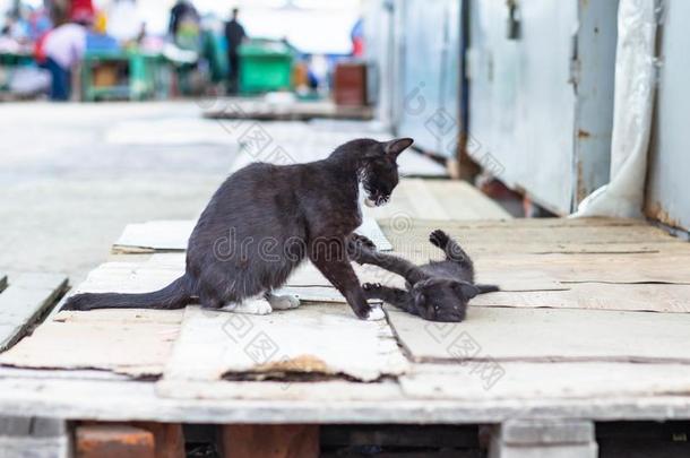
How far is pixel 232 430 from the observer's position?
219cm

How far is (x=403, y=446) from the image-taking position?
97.0 inches

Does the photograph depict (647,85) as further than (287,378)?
Yes

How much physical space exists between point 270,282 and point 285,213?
0.66 ft

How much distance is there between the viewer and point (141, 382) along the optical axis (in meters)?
2.15

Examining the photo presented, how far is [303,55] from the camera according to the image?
2759 centimetres

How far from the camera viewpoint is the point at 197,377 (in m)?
2.12

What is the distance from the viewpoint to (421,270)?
2.89m

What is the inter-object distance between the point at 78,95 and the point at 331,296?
57.2 feet

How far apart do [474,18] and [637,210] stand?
3.49 m

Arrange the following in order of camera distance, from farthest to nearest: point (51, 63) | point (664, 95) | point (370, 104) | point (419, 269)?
point (51, 63) → point (370, 104) → point (664, 95) → point (419, 269)

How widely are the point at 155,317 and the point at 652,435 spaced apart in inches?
53.8

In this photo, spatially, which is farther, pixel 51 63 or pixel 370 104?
pixel 51 63

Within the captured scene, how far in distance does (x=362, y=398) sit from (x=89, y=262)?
122 inches

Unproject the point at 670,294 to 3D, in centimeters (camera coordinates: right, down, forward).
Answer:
(102, 21, 302)

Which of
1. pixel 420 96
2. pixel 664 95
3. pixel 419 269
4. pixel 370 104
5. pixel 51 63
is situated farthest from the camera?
pixel 51 63

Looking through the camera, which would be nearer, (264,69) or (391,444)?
(391,444)

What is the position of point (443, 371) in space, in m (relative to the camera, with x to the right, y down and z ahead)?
(0.23, 0.33, 2.20)

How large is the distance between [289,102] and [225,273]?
1302 cm

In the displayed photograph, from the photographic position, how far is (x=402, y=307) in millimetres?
2809

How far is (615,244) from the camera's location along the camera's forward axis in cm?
385

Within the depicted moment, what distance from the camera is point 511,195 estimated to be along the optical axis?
7.26 metres

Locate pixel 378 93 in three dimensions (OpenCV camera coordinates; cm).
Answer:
(50, -204, 1444)
